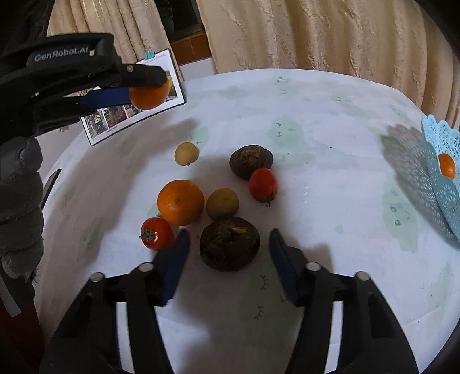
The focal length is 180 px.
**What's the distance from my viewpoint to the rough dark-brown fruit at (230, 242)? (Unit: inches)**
4.3 in.

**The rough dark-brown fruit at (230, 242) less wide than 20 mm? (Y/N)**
N.

